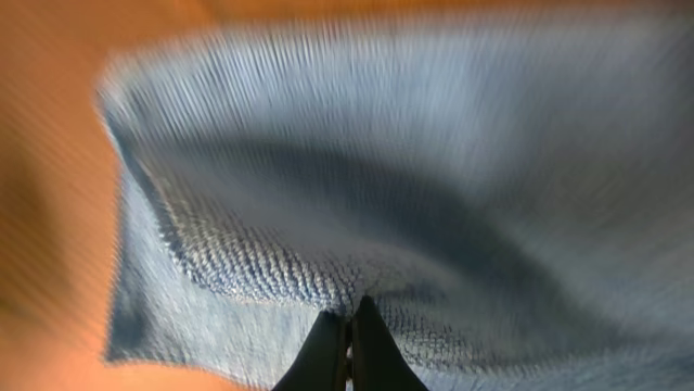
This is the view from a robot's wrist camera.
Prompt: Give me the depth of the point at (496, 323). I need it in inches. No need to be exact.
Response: I'd estimate 6 in.

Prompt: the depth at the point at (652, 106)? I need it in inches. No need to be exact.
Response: Somewhere near 4 in.

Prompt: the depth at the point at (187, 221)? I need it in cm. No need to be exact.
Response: Maybe 16 cm.

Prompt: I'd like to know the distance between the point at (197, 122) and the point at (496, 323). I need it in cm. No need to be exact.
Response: Close to 15 cm.

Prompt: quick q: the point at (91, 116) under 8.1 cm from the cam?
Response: Nope.

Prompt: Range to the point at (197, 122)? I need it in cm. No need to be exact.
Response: That's 14 cm.

